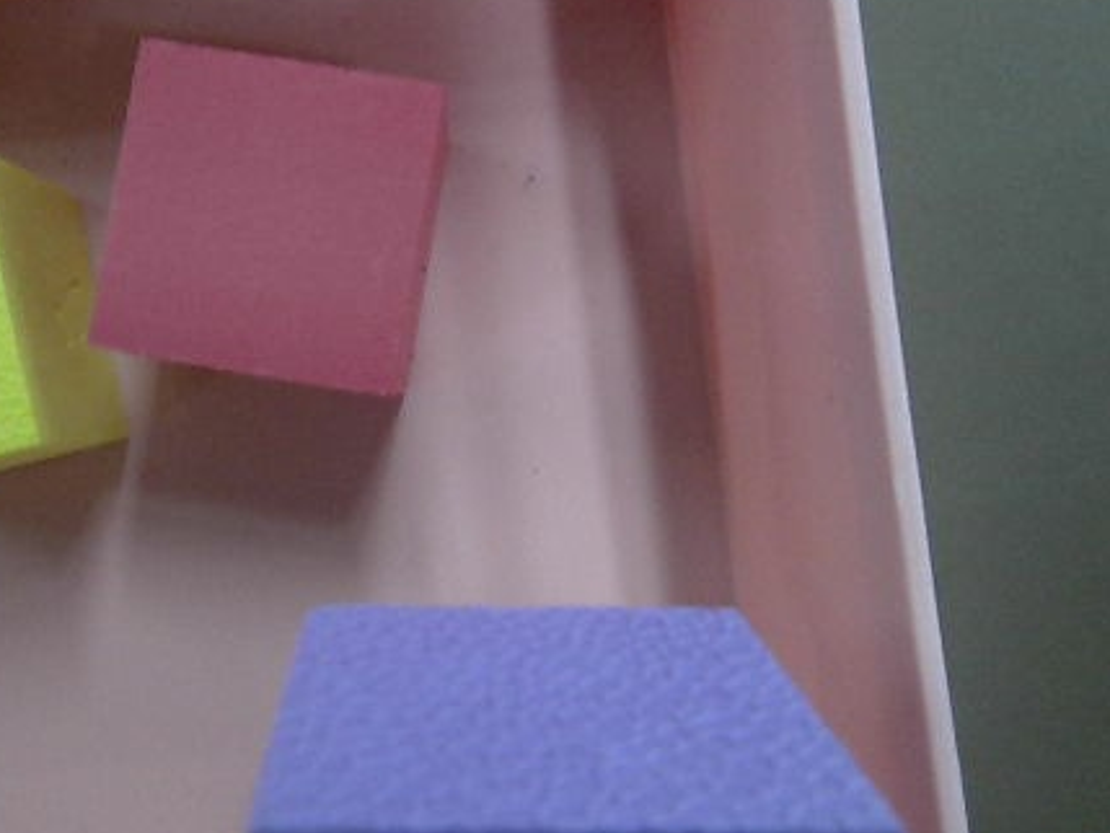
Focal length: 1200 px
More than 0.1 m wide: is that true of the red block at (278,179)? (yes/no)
No
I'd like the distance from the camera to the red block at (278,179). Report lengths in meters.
~0.234 m
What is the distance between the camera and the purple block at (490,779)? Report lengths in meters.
~0.089 m
